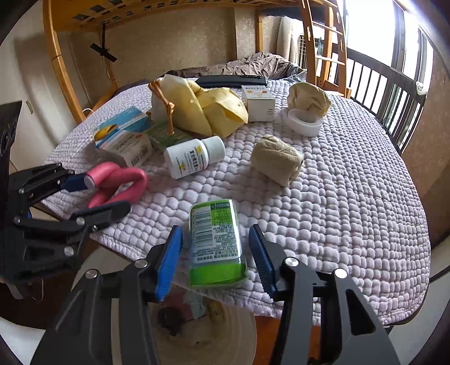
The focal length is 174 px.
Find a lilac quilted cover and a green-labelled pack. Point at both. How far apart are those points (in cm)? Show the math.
Lilac quilted cover: at (337, 196), depth ≈ 13.6 cm
Green-labelled pack: at (215, 241), depth ≈ 10.4 cm
Offset in the image plane ≈ 11.9 cm
Depth offset = 13.6 - 10.4 = 3.2 cm
Total distance = √(offset in the image plane² + depth offset²) = √(11.9² + 3.2²) = 12.3 cm
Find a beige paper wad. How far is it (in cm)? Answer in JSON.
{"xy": [277, 159], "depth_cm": 13.4}
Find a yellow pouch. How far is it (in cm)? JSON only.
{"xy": [208, 109], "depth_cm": 16.6}
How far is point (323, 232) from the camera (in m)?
0.116
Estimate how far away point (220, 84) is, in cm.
31.7
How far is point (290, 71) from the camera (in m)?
1.425
